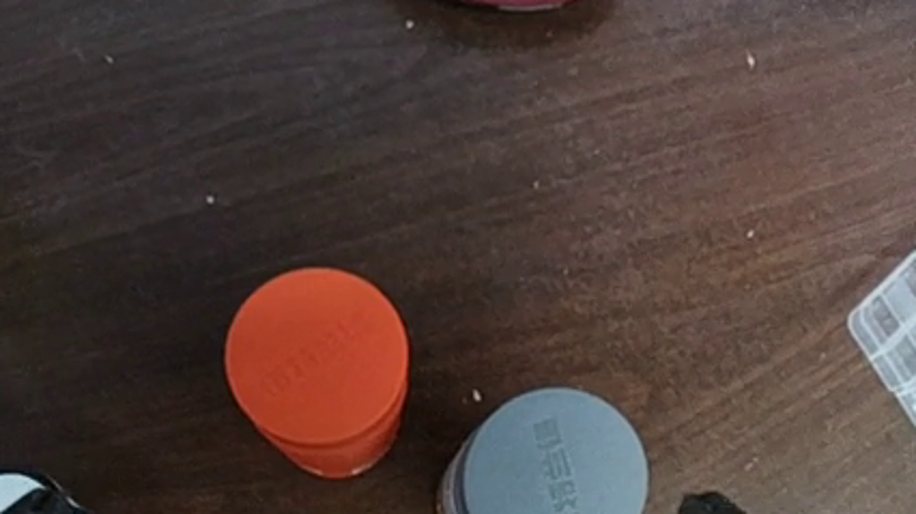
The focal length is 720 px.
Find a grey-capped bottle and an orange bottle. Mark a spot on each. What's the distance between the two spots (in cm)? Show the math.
Grey-capped bottle: pixel (545, 480), depth ≈ 17.7 cm
Orange bottle: pixel (319, 368), depth ≈ 19.5 cm
Gap in the image plane ≈ 6.6 cm
Depth gap = 19.5 - 17.7 = 1.8 cm
Total distance = √(gap in the image plane² + depth gap²) = √(6.6² + 1.8²) = 6.8 cm
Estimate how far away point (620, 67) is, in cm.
37.6
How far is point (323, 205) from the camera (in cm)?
33.8
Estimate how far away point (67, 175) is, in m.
0.349
